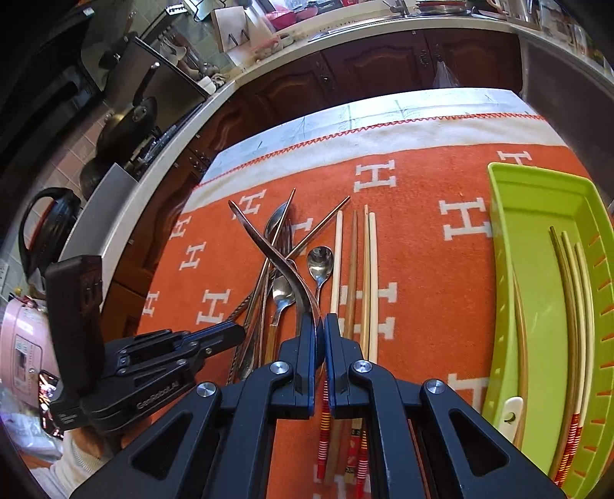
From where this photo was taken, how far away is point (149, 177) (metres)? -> 0.440 metres
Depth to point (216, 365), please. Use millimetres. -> 220 millimetres
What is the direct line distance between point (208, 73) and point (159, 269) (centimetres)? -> 115.1 centimetres
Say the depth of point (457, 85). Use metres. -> 0.612 metres
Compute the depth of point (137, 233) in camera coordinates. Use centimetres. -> 41.6 centimetres
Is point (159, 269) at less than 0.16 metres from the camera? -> No
